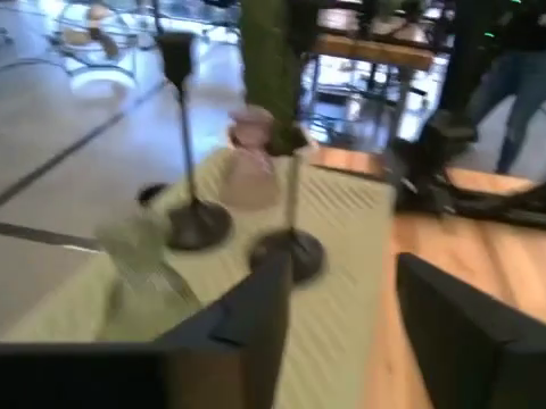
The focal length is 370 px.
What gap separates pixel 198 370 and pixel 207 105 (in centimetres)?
303.7

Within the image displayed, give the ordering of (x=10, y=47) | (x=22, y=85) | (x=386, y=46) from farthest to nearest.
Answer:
(x=10, y=47) > (x=22, y=85) > (x=386, y=46)

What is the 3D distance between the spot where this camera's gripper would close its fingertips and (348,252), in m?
0.240

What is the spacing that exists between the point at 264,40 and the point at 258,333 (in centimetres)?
43.2

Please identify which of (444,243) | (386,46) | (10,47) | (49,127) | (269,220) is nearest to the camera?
(269,220)

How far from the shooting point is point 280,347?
0.296ft

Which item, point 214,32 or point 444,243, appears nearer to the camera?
point 444,243

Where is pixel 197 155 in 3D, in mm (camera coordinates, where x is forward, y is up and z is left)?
(2312, 301, 453)

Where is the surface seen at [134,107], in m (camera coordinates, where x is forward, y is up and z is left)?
(2.847, 0.719, 1.011)

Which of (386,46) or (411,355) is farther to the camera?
(386,46)

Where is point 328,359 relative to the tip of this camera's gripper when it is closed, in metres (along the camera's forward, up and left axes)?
(0.145, -0.088, -0.017)

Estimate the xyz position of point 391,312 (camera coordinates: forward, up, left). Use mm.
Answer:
(473, -144, -158)

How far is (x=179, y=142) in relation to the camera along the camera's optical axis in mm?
2441

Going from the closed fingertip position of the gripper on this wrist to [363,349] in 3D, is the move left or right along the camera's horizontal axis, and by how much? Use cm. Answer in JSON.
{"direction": "right", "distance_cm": 4.4}

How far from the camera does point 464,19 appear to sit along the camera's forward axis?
479 mm

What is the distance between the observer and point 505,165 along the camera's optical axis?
77.85 inches

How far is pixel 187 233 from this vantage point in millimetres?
339

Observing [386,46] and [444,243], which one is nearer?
[444,243]

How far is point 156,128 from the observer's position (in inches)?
101.16

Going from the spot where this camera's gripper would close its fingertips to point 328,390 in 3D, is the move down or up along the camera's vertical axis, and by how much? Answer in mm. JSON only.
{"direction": "down", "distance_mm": 101}

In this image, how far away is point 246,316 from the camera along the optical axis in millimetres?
68

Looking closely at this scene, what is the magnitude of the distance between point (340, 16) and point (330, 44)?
1.233ft

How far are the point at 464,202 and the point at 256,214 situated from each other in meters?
0.454

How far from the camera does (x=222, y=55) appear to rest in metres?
4.022

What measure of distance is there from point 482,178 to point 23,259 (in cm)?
169.5

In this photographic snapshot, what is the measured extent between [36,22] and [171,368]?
4.656 meters

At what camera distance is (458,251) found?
0.572 metres
